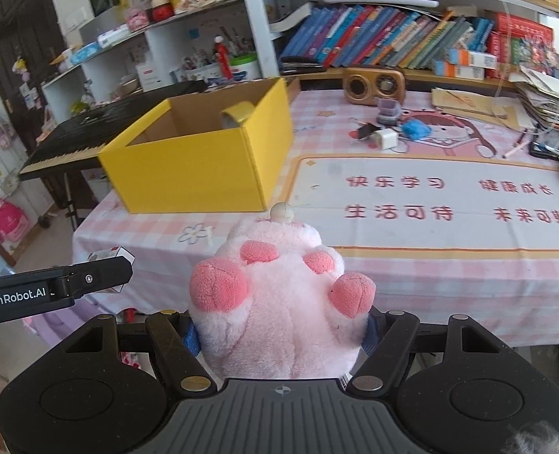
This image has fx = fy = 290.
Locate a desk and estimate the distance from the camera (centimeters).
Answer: column 429, row 282, 26.0 cm
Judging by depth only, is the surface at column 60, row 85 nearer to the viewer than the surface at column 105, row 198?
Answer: No.
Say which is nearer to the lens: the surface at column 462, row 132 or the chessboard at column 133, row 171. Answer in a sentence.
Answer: I can't tell, because I don't see any chessboard.
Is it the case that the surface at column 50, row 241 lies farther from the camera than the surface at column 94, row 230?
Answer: Yes.
